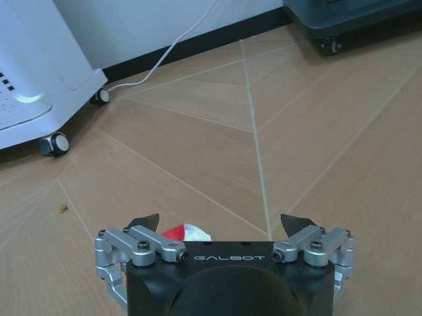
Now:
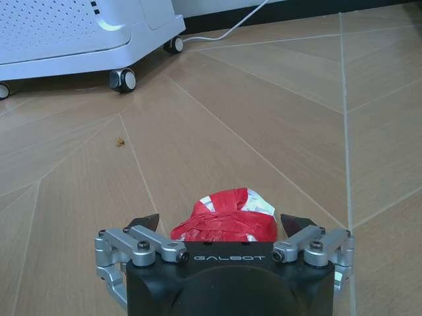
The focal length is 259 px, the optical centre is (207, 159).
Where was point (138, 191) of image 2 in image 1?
[89, 253]
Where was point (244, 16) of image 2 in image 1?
[160, 56]
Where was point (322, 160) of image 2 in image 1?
[242, 179]
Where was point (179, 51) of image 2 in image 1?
[106, 102]
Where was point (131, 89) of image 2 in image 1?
[65, 151]
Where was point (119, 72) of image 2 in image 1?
[48, 138]
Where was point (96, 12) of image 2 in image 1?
[10, 88]
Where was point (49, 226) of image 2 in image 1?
out of view
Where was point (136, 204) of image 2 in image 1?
[89, 266]
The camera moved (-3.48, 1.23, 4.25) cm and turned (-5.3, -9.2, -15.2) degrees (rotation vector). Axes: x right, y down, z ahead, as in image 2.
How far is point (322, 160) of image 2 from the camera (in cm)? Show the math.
Same point in image 1: (242, 179)
Lens distortion: small
With the camera's turn undone = (242, 179) rotated by (5.3, 9.2, 15.2) degrees = (281, 170)
Parallax in x = 281 - 322 = -41 px
Pixels from centre = 281 - 207 = 74 px
Depth = (focal length × move right - pixels from centre × move ahead) / parallax = (259 × (-3.48) - 74 × 4.25) / (-41) = (-901.32 - 314.5) / (-41) = -1215.82 / (-41) = 29.7 cm
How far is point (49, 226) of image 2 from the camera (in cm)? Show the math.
Same point in image 1: out of view, so can't triangulate
Estimated depth ≈ 29.6 cm
